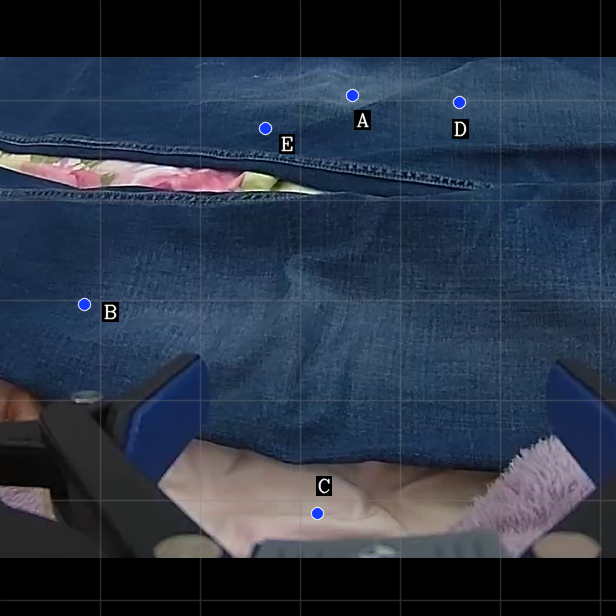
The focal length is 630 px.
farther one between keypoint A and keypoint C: keypoint A
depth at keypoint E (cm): 47
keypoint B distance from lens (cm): 38
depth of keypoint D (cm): 47
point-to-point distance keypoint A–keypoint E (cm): 8
